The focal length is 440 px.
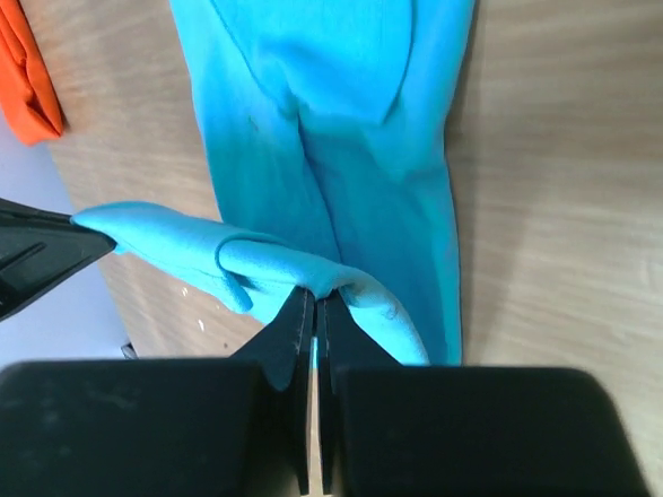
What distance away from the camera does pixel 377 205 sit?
0.725 ft

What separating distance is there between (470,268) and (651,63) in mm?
105

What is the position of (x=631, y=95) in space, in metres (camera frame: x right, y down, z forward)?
(0.094, -0.048, 0.137)

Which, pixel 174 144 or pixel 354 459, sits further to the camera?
pixel 174 144

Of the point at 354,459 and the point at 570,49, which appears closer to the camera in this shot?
the point at 354,459

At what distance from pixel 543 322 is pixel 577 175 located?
2.68 inches

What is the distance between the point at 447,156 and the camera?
191mm

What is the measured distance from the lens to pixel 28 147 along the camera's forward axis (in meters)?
0.688

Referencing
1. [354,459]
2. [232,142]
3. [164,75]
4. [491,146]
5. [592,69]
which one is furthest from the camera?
[164,75]

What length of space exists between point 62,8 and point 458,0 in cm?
41.0

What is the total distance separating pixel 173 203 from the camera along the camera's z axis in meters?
0.411

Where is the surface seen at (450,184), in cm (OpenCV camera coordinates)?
(5.3, -2.8, 19.7)

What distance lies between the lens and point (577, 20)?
0.138m

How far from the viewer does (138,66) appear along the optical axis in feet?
1.142

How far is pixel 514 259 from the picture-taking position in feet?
0.624

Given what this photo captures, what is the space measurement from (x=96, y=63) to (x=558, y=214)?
41.7 cm

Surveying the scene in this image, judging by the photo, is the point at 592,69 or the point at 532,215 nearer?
the point at 592,69

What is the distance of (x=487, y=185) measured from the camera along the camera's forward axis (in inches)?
7.26

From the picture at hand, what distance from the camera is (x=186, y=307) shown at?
507 mm

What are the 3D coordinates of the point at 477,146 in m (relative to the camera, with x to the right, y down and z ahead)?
(0.059, -0.042, 0.180)

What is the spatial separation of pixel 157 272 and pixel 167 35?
1.007 feet

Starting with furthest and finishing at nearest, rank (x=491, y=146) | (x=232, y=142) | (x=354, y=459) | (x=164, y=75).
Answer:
(x=164, y=75), (x=232, y=142), (x=491, y=146), (x=354, y=459)

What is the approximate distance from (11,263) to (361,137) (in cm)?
20.7
